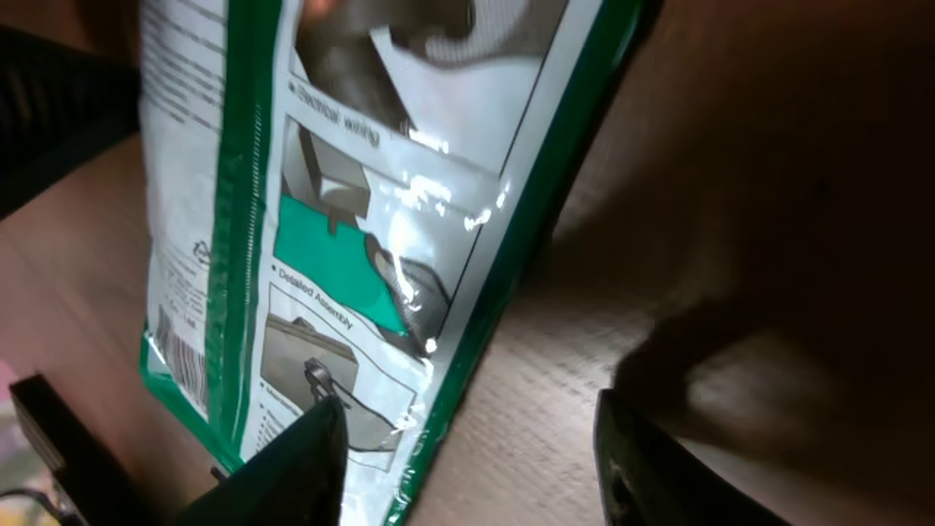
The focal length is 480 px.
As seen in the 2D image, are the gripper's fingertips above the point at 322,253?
no
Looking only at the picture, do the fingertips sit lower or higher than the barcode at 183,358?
lower
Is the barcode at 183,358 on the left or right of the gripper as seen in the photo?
left
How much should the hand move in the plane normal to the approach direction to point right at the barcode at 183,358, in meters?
left by 0.105 m, then down by 0.035 m
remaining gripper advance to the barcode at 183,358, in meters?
roughly 0.072 m
